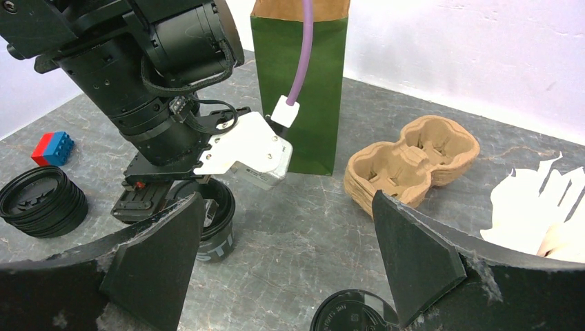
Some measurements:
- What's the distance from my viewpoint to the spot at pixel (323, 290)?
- 392 mm.
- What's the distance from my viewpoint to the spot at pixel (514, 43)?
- 527 mm.
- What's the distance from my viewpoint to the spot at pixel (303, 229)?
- 453 mm.
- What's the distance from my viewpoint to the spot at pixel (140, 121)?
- 225 mm.
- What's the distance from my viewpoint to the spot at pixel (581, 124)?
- 553 mm.
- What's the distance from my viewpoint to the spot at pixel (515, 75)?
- 558 mm.
